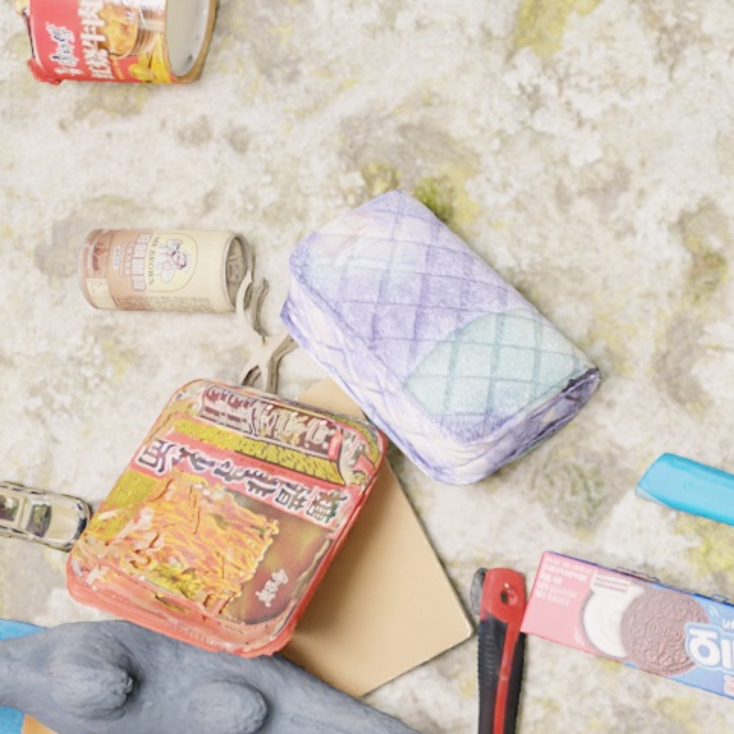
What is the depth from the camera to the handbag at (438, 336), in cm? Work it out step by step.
Opposite edges: (318, 229), (536, 446)
Real span across the line of sight: about 20.1 cm
Span in the image = sqrt((536 - 318)^2 + (446 - 229)^2) = 308 px
Focal length: about 1400 px
Distance = focal length * real span / span in the image = 1400 * 20.1 / 308 = 91.4 cm
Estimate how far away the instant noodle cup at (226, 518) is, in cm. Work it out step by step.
Opposite edges: (289, 401), (160, 634)
Real span across the line of sight: about 17.5 cm
Span in the image = sqrt((289 - 160)^2 + (634 - 401)^2) = 266 px
Distance = focal length * real span / span in the image = 1400 * 17.5 / 266 = 92.1 cm
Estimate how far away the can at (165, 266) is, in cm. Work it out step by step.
Opposite edges: (79, 266), (251, 271)
Real span across the line of sight: about 12.4 cm
Span in the image = sqrt((251 - 79)^2 + (271 - 266)^2) = 172 px
Distance = focal length * real span / span in the image = 1400 * 12.4 / 172 = 100.9 cm
